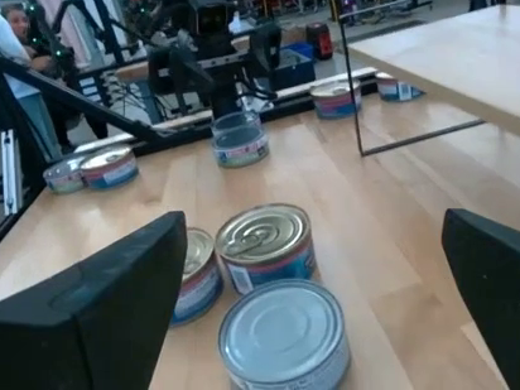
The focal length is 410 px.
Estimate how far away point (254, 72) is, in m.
0.556
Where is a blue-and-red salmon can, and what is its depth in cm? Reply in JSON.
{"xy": [110, 169], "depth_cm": 62.1}
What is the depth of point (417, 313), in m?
0.289
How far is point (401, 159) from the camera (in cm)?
48.6
